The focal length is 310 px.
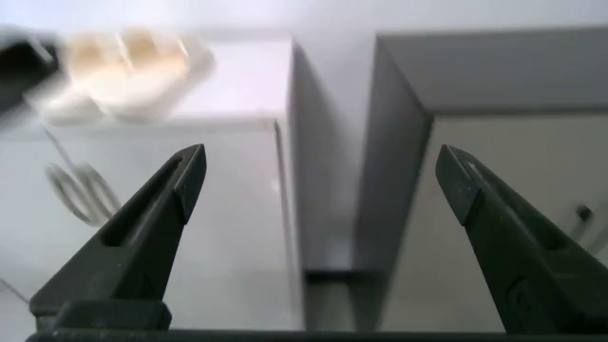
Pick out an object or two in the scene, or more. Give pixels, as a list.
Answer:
- cream slippers (123,66)

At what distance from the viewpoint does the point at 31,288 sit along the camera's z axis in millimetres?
580
